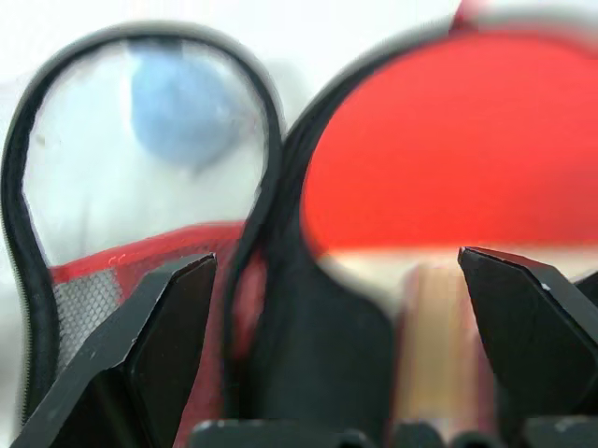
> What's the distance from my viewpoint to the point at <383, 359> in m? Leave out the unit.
0.156
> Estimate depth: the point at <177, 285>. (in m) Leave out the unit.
0.076
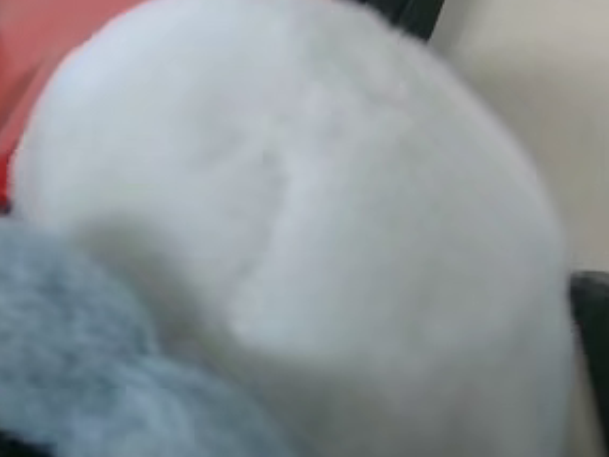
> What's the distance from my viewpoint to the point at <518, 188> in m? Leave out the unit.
0.085
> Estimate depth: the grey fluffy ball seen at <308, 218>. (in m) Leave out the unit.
0.072
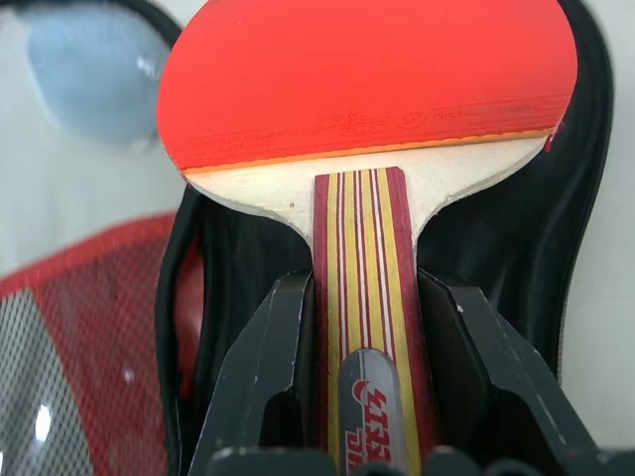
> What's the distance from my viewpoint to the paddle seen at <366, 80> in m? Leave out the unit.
0.120
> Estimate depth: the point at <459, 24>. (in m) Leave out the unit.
0.119
